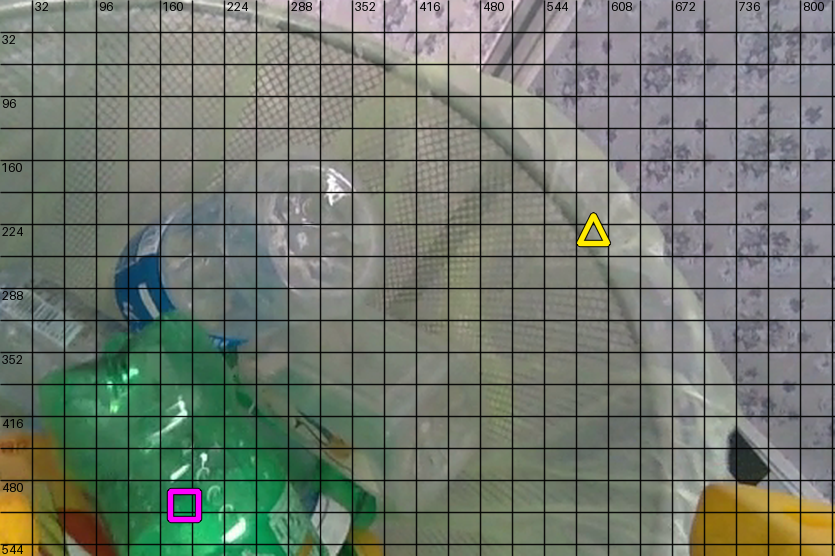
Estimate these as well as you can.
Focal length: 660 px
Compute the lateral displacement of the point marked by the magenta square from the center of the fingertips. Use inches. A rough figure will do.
2 inches to the left
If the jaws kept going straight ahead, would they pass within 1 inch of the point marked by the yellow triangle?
no
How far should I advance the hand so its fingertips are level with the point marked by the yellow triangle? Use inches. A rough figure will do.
about 6 inches
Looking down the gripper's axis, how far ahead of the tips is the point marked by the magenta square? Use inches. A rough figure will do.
about 3 inches
